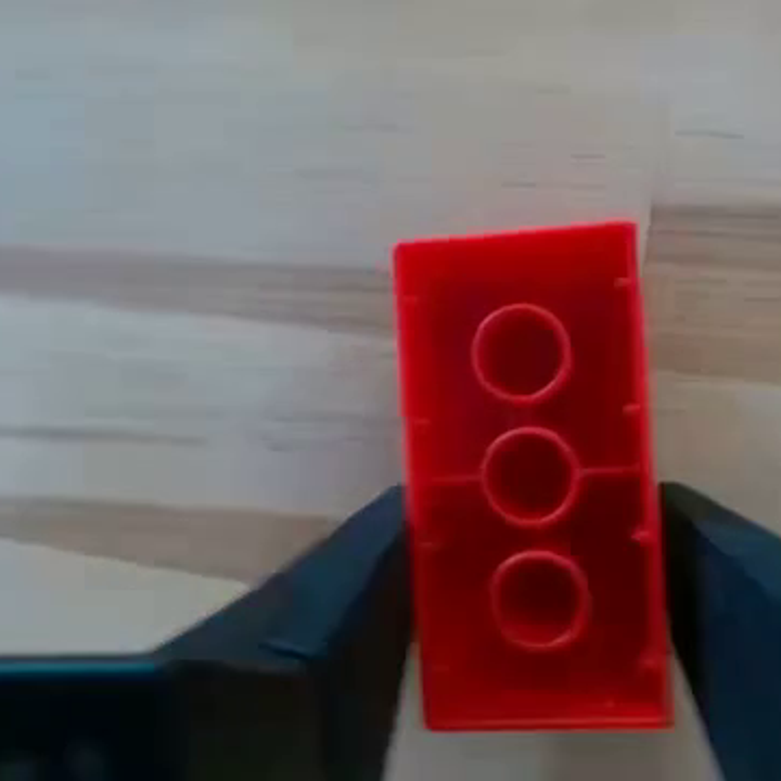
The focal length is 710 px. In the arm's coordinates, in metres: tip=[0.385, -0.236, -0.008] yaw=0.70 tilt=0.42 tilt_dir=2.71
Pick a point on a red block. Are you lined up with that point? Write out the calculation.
Red block: pixel (530, 469)
Spot straight below the gripper: (547, 513)
Gap right in the image ≈ 0.001 m
Gap up in the image ≈ 0.009 m
Image right, in the arm's axes = (cos(yaw), sin(yaw)) = (cos(0.70), sin(0.70)) = (0.765, 0.644)
Image up, in the arm's axes = (-sin(yaw), cos(yaw)) = (-0.644, 0.765)
Move = gap right × image right + gap up × image up = 0.001 × (0.765, 0.644) + 0.009 × (-0.644, 0.765) = (-0.005, 0.008) m
New position = tip + move = (0.385, -0.236) + (-0.005, 0.008) = (0.380, -0.228) m
Length of the move = √((-0.005)² + 0.008²) = 0.009 m
Lined up (within 0.02 m)? 0.009 < 0.02, so yes
